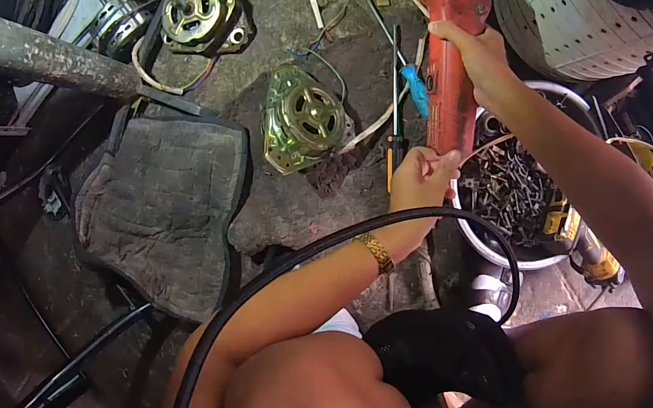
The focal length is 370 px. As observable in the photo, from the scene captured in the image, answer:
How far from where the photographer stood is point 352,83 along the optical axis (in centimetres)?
58.7

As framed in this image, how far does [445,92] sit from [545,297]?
0.489m

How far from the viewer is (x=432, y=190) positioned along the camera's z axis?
1.285 feet

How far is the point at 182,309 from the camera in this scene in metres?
0.590

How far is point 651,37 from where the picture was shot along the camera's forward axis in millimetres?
248

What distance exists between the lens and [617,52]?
32.2cm

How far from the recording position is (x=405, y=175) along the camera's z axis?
1.335 feet

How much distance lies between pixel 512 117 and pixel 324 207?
346 mm

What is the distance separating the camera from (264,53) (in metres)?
0.599

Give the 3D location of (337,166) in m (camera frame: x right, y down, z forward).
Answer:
(0.018, -0.061, 0.605)

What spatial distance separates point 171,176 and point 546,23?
2.052 ft

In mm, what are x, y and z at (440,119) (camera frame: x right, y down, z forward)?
(129, -97, 398)

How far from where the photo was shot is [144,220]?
0.583 meters

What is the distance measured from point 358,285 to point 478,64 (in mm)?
260

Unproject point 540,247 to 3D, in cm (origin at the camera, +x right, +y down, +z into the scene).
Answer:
(32.4, 7.1, 49.2)

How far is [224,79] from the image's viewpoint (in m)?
0.608
